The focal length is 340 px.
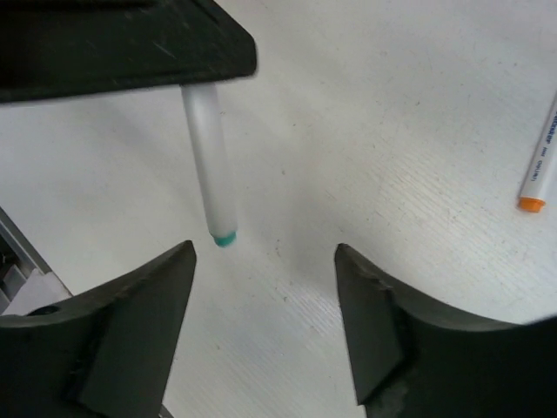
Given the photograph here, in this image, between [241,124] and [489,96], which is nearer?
[489,96]

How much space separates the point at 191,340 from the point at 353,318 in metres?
0.185

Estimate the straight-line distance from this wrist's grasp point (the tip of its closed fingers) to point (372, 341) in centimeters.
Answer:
6.8

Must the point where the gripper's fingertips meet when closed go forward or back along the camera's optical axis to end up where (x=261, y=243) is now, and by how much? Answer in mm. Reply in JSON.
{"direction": "forward", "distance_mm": 99}

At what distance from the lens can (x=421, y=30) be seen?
0.724ft

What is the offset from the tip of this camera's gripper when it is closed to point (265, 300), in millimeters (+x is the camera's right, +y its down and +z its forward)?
(-4, 46, 98)

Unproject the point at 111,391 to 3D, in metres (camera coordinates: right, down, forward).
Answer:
(-0.038, 0.041, 0.077)

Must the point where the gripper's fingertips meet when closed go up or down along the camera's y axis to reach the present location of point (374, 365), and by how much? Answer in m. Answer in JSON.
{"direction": "down", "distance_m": 0.024}

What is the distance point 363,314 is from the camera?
0.102m

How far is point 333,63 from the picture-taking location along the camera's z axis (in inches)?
9.31

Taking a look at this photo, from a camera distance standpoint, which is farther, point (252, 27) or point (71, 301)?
point (252, 27)

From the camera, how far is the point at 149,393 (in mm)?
99

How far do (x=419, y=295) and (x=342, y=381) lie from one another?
0.168 metres

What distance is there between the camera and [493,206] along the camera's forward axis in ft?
0.681

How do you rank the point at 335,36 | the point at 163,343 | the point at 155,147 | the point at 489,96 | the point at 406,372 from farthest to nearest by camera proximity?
the point at 155,147 → the point at 335,36 → the point at 489,96 → the point at 163,343 → the point at 406,372

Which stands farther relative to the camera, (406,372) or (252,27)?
(252,27)

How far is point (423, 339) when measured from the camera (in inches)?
2.40

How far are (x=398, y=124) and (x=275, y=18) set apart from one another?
0.394 feet

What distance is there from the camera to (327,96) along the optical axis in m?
0.237

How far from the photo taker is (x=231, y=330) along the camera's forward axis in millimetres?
254

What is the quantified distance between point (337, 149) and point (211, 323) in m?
0.159

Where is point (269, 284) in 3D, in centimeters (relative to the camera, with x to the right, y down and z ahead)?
(-0.7, 5.1, 24.7)

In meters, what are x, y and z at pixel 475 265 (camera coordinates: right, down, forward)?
(0.122, 0.032, 0.210)

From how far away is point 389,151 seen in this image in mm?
225

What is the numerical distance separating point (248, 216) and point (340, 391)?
13.7 cm

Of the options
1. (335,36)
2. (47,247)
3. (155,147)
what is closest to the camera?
(335,36)

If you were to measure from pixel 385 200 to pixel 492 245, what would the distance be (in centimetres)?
6.9
